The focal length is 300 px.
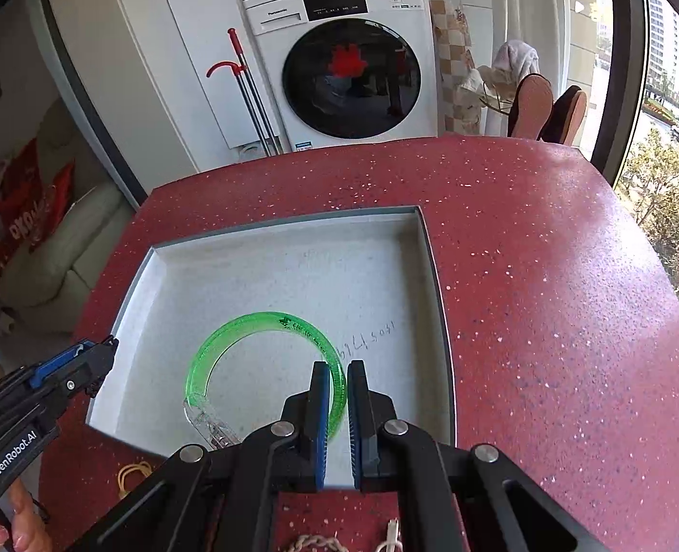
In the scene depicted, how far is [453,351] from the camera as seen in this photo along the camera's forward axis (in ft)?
0.648

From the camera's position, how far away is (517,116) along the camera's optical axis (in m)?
0.586

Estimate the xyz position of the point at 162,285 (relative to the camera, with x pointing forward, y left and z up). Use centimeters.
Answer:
(29.3, 20.1, -0.8)

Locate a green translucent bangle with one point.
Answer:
(247, 327)

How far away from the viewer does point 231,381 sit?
20.8 centimetres

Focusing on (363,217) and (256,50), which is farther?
(256,50)

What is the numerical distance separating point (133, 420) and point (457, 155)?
476 mm

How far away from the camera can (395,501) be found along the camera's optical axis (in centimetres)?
14.1

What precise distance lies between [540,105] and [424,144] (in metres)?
0.476

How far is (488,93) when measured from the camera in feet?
2.204

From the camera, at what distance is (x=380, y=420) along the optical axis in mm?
77

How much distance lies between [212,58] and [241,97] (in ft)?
0.698

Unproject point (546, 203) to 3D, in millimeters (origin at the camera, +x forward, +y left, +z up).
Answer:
(271, -236, 87)

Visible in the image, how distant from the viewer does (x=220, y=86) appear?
2.975 feet

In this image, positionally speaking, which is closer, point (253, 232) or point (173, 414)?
point (173, 414)

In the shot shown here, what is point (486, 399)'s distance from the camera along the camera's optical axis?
0.170m

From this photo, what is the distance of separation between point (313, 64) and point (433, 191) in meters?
0.869

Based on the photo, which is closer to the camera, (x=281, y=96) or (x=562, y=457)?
(x=562, y=457)
